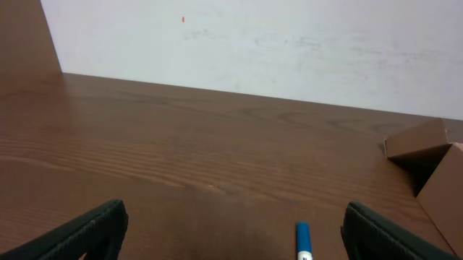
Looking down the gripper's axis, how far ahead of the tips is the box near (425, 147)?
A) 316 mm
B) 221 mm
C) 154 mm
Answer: B
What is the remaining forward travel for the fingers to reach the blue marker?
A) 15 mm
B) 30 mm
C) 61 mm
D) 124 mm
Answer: D
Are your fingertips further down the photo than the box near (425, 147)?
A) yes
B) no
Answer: A
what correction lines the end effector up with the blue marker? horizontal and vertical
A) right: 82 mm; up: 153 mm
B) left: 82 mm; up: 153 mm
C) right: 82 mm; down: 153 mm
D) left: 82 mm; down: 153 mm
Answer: C
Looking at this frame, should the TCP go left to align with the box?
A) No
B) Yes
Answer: A
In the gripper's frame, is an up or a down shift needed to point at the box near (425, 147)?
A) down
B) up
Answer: A
